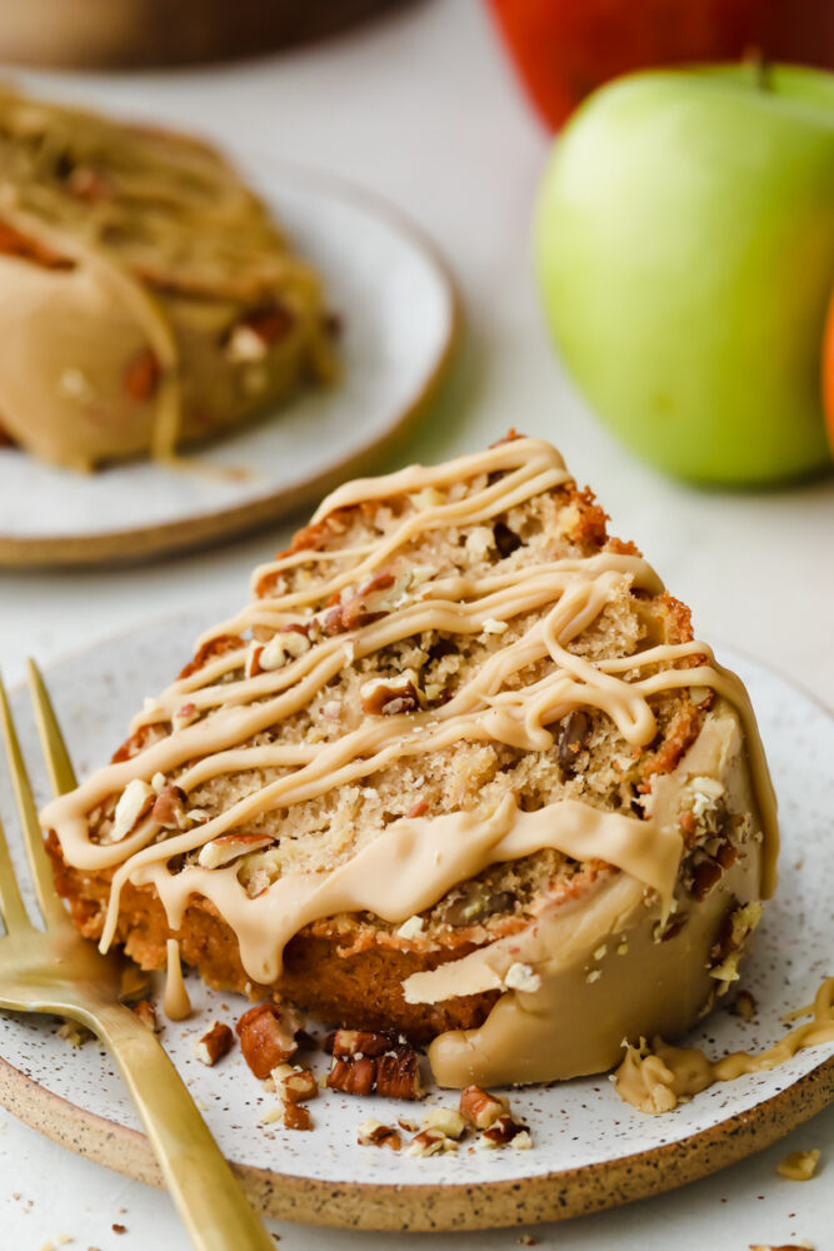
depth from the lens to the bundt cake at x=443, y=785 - 13.6 inches
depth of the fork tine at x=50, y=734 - 15.1 inches
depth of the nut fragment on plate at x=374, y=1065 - 13.1 inches
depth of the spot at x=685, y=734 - 13.2 inches
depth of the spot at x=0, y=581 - 19.0 inches
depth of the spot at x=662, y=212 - 18.4 inches
